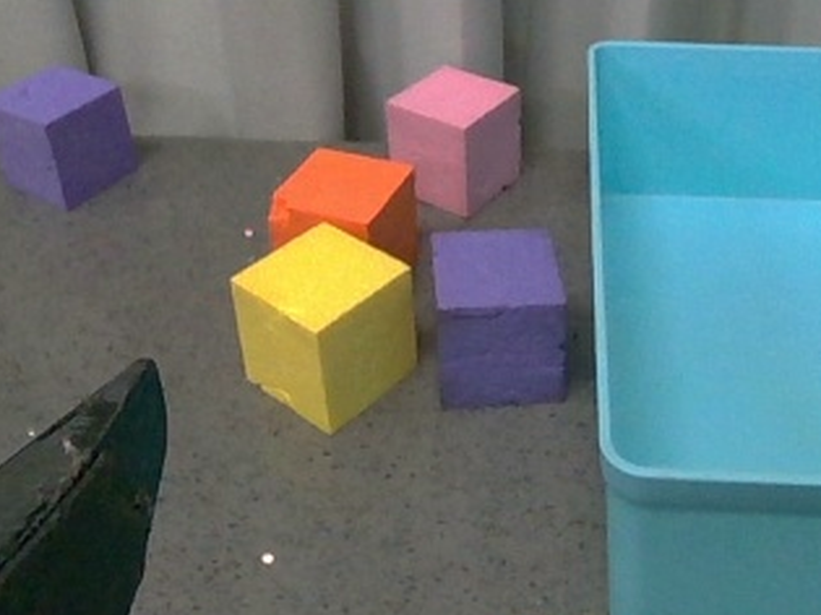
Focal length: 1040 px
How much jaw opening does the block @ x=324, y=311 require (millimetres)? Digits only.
93
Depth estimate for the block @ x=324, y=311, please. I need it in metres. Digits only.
0.447
